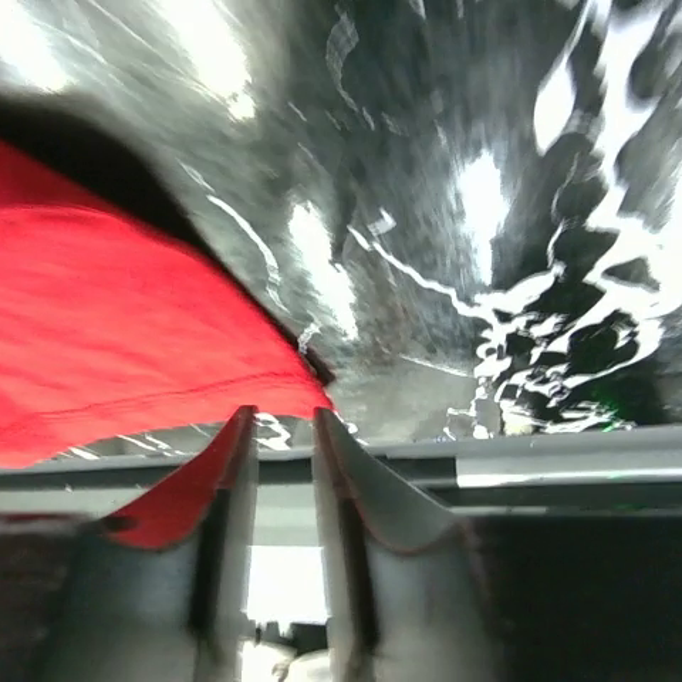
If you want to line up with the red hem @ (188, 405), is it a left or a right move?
Left.

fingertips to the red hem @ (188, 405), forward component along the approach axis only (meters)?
0.037 metres.

